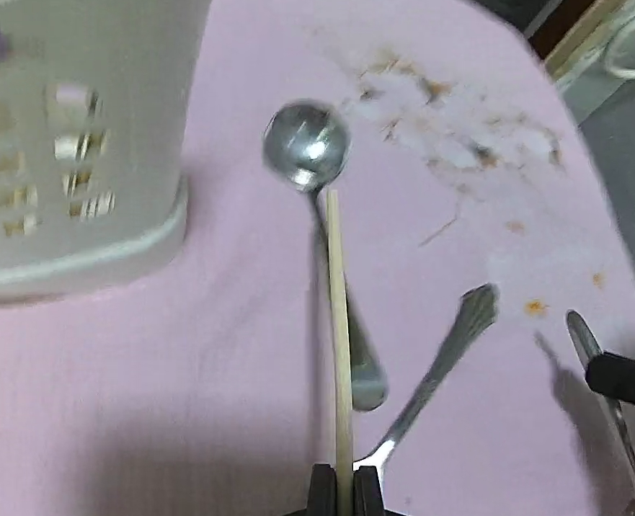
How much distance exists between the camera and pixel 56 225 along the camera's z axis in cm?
11.3

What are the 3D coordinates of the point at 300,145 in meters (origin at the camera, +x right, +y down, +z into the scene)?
(-0.008, -0.054, 0.207)

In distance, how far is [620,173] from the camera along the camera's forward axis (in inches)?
29.10

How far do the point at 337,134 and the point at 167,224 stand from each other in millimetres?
99

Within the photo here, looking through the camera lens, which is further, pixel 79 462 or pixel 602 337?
pixel 602 337

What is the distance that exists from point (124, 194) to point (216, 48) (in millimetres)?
177

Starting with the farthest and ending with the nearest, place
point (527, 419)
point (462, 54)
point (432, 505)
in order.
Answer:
1. point (462, 54)
2. point (527, 419)
3. point (432, 505)

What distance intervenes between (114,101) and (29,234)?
0.05 meters

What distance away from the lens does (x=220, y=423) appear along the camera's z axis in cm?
14.2

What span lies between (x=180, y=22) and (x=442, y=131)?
0.732 ft

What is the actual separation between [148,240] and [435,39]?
32.0 cm

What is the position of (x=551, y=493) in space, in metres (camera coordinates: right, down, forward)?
(0.107, 0.101, 0.159)

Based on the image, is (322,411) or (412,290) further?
(412,290)

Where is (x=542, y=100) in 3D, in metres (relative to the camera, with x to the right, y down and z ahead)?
(0.202, -0.159, 0.362)

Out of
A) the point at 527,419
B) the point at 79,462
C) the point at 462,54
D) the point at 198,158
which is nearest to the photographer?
the point at 79,462

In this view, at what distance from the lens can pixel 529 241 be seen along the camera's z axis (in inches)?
9.54

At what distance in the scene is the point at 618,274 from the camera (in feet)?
0.87

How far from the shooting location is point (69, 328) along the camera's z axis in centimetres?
14.4

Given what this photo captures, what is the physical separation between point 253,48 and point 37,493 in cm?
26.6

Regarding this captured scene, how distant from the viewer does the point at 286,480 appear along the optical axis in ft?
0.44

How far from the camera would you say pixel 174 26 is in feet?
0.28

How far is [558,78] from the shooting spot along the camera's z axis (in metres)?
0.78

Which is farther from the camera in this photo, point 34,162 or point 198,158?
point 198,158
